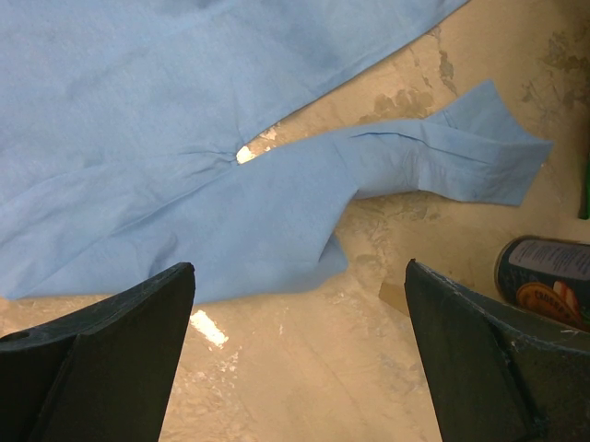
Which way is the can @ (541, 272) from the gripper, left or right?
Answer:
right
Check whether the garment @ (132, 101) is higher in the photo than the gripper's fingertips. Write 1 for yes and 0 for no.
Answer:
1
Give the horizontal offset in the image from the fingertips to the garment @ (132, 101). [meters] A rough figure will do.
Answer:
left: 0.13 m
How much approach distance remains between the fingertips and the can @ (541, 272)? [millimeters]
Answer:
about 85 mm
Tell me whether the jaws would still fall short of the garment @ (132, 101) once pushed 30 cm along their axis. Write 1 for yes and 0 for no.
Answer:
0
